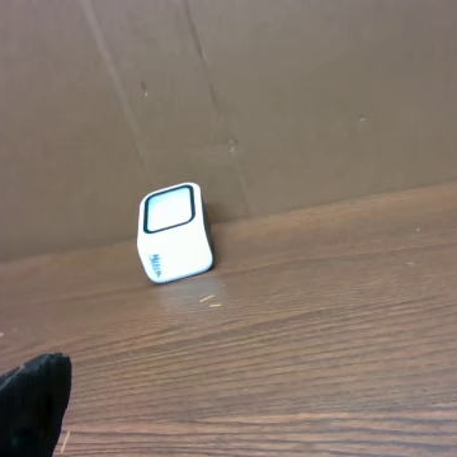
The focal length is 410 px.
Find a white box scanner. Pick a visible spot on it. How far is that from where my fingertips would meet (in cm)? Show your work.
Where the fingertips would meet: at (264, 377), depth: about 9.5 cm
White box scanner: at (174, 241), depth: about 52.6 cm
Forward = object depth - fingertip depth = 52.6 - 9.5 = 43.1 cm
Right of the fingertips: about -11.6 cm
Down from the fingertips: about -1.5 cm
Straight-line distance = sqrt(forward^2 + right^2 + down^2) = sqrt(43.1^2 + (-11.6)^2 + (-1.5)^2) = 44.7 cm
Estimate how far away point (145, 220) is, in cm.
56.3
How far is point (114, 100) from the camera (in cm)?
62.3
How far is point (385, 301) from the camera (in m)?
0.40
